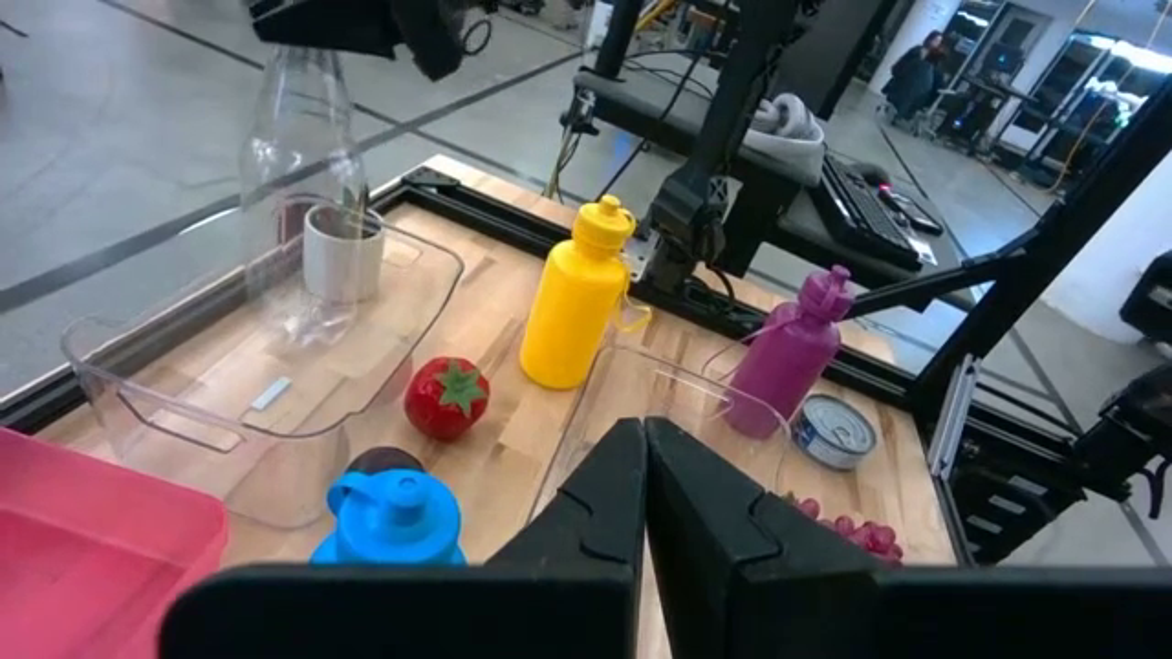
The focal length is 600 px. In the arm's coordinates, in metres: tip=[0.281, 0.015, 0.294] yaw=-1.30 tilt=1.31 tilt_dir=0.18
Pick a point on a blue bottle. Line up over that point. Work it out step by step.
Blue bottle: pixel (392, 506)
Where the gripper would land: below the picture
Error right in the picture ≈ -0.051 m
Error up in the picture ≈ 0.064 m
Picture right, in the arm's axes = (cos(yaw), sin(yaw)) = (cos(-1.30), sin(-1.30)) = (0.267, -0.964)
Picture up, in the arm's axes = (-sin(yaw), cos(yaw)) = (0.964, 0.267)
Move = error right × picture right + error up × picture up = -0.051 × (0.267, -0.964) + 0.064 × (0.964, 0.267) = (0.048, 0.066) m
New position = tip + move = (0.281, 0.015) + (0.048, 0.066) = (0.329, 0.081) m
Distance to move = √(0.048² + 0.066²) = 0.082 m
Lined up to begin with (within 0.02 m)? 0.082 ≥ 0.02, so no
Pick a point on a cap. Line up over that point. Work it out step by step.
Cap: pixel (605, 226)
Where the gripper would land: below the picture
Error right in the picture ≈ 0.042 m
Error up in the picture ≈ 0.384 m
Picture right, in the arm's axes = (cos(yaw), sin(yaw)) = (cos(-1.30), sin(-1.30)) = (0.267, -0.964)
Picture up, in the arm's axes = (-sin(yaw), cos(yaw)) = (0.964, 0.267)
Move = error right × picture right + error up × picture up = 0.042 × (0.267, -0.964) + 0.384 × (0.964, 0.267) = (0.381, 0.062) m
New position = tip + move = (0.281, 0.015) + (0.381, 0.062) = (0.662, 0.077) m
Distance to move = √(0.381² + 0.062²) = 0.386 m
Lined up to begin with (within 0.02 m)? 0.386 ≥ 0.02, so no
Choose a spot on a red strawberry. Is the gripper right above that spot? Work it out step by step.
Red strawberry: pixel (445, 401)
Where the gripper would land: below the picture
Error right in the picture ≈ -0.049 m
Error up in the picture ≈ 0.268 m
Picture right, in the arm's axes = (cos(yaw), sin(yaw)) = (cos(-1.30), sin(-1.30)) = (0.267, -0.964)
Picture up, in the arm's axes = (-sin(yaw), cos(yaw)) = (0.964, 0.267)
Move = error right × picture right + error up × picture up = -0.049 × (0.267, -0.964) + 0.268 × (0.964, 0.267) = (0.245, 0.119) m
New position = tip + move = (0.281, 0.015) + (0.245, 0.119) = (0.526, 0.134) m
Distance to move = √(0.245² + 0.119²) = 0.272 m
Lined up (within 0.02 m)? 0.272 ≥ 0.02, so no
